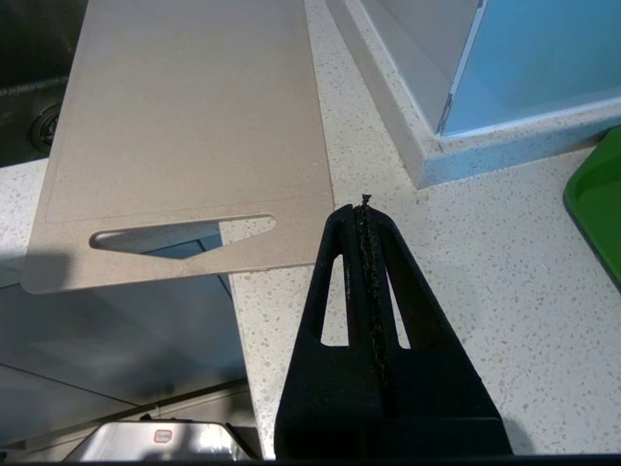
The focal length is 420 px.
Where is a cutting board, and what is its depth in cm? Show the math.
Location: (182, 129)
Edges: (54, 146), (325, 146)
Size in the image = 325 - 54 = 271 px
Physical size ≈ 26.0 cm
Distance from the camera = focal length × physical size / size in the image = 420 × 26.0 / 271 = 40.3 cm
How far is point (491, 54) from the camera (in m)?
0.276
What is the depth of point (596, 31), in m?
0.284
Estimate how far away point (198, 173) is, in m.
0.381
